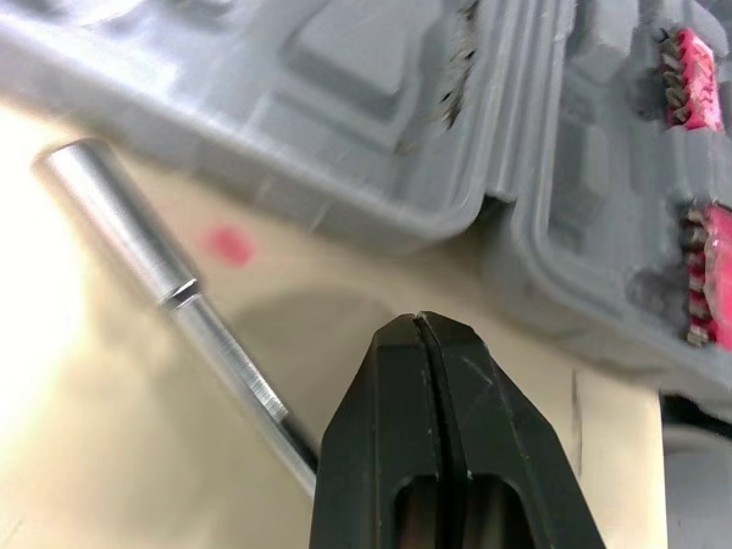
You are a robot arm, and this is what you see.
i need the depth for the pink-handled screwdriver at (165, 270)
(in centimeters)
8.4 cm.
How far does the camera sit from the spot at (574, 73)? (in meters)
0.139 m.
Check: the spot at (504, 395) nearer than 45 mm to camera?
Nope.
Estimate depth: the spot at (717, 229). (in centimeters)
12.8 cm.
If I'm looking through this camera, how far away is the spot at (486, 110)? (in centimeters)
10.7 cm.
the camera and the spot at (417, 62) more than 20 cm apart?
Nope.
